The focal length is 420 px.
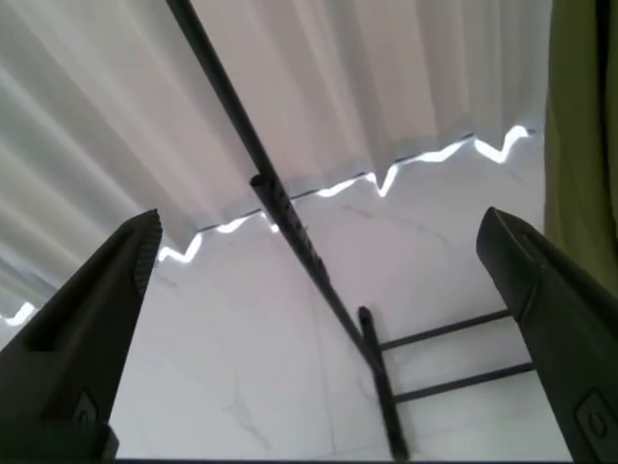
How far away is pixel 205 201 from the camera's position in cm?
153.1

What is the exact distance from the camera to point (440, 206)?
1.360m

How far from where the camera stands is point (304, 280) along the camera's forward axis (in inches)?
53.07

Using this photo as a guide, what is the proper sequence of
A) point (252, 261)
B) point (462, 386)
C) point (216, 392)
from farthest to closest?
point (252, 261) > point (216, 392) > point (462, 386)

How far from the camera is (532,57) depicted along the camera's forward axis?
1.232 meters

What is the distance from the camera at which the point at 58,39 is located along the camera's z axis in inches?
40.65

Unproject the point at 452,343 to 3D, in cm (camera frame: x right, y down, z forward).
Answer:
(36.4, 28.5, 108.5)

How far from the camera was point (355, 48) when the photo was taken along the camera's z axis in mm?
1194

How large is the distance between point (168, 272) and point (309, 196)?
612mm

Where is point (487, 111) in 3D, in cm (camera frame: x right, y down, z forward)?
(55.2, -37.4, 132.7)

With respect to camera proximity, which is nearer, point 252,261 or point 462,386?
point 462,386

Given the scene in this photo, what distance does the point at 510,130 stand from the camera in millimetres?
1391

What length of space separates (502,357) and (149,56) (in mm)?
1179

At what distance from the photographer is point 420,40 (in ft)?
3.892

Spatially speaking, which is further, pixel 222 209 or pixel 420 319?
pixel 222 209

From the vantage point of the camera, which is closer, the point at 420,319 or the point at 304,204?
the point at 420,319

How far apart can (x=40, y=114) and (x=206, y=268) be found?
2.349ft

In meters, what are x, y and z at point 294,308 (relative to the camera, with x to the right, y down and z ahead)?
(-0.048, 0.238, 1.294)

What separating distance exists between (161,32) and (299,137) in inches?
20.51

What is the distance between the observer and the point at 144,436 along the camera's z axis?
1193mm

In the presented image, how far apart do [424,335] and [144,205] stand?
0.990 meters

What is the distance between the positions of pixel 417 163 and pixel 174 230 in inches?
36.24

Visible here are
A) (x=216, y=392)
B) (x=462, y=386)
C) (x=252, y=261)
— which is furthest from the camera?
(x=252, y=261)
